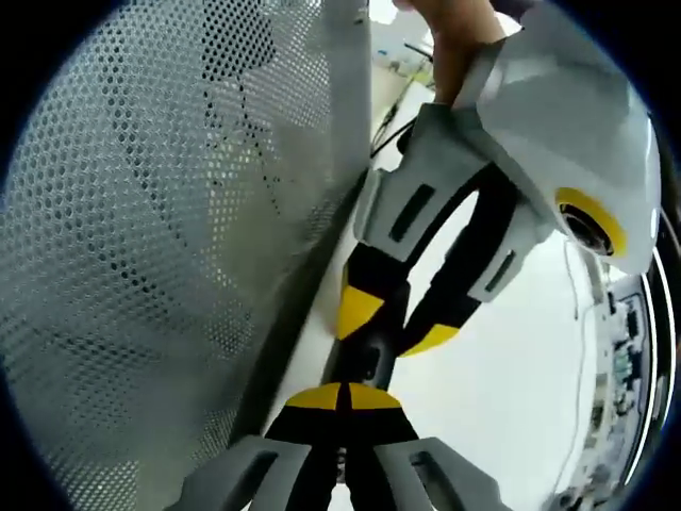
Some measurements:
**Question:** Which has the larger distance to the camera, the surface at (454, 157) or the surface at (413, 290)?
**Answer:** The surface at (413, 290).

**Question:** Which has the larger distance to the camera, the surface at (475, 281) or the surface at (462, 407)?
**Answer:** The surface at (462, 407).

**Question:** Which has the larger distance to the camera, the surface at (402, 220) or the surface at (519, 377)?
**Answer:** The surface at (519, 377).

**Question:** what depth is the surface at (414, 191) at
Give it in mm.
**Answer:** About 80 mm.

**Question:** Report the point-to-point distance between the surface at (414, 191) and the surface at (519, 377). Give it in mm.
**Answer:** About 273 mm.

